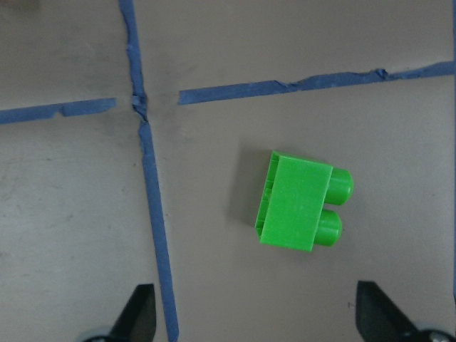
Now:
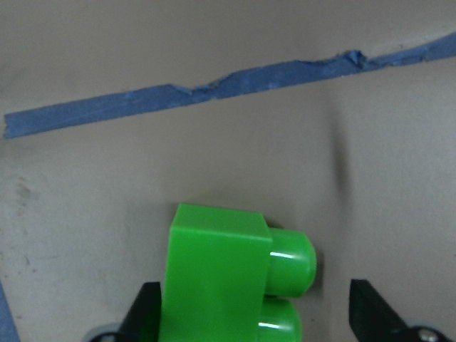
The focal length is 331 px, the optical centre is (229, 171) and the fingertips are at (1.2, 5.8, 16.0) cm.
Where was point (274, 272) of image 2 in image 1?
[330, 189]
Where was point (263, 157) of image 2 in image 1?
[324, 126]
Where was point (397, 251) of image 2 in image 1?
[398, 189]
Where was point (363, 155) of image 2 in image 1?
[381, 129]
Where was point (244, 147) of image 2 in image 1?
[314, 120]
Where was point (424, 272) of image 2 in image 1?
[413, 204]
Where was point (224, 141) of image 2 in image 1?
[302, 115]
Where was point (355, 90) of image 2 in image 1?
[380, 91]
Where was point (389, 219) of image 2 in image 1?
[394, 169]
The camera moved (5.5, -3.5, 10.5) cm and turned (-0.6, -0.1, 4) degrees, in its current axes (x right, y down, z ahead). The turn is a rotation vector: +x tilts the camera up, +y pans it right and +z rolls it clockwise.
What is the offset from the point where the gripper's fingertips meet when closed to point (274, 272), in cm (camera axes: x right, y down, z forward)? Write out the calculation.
Same point in image 1: (330, 189)
Lens distortion: small
Without the rotation = (330, 189) rotated by (0.6, 0.1, -4) degrees = (331, 178)
Parallax in y = 178 - 272 = -94 px
Pixels from centre = 178 - 171 = 7 px
Depth = (focal length * move down - pixels from centre * move ahead) / parallax = (331 * (-3.5) - 7 * 10.5) / (-94) = (-1158.5 - 73.5) / (-94) = -1232 / (-94) = 13.1 cm
Right of the camera = (x - centre x) * depth / focal length = (274 - 229) * 13.1 / 331 = 1.8 cm
Down from the camera = (y - centre y) * depth / focal length = (272 - 171) * 13.1 / 331 = 4.0 cm
From the fingertips = (right, down, depth) - fingertips = (1.8, 4.0, 13.1) - (1.2, 5.8, 16.0) = (0.6, -1.8, -2.9) cm
Would closing now pinch that exact spot? no
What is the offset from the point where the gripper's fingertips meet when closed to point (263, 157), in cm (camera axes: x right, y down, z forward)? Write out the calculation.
Same point in image 1: (324, 126)
Lens distortion: small
Without the rotation = (324, 126) rotated by (0.6, 0.1, -4) degrees = (321, 116)
Parallax in x = 321 - 263 = 58 px
Pixels from centre = 321 - 229 = 92 px
Depth = (focal length * move right - pixels from centre * move ahead) / parallax = (331 * 5.5 - 92 * 10.5) / 58 = (1820.5 - 966) / 58 = 854.5 / 58 = 14.7 cm
Right of the camera = (x - centre x) * depth / focal length = (263 - 229) * 14.7 / 331 = 1.5 cm
Down from the camera = (y - centre y) * depth / focal length = (157 - 171) * 14.7 / 331 = -0.6 cm
From the fingertips = (right, down, depth) - fingertips = (1.5, -0.6, 14.7) - (1.2, 5.8, 16.0) = (0.3, -6.4, -1.3) cm
Would closing now pinch that exact spot? no
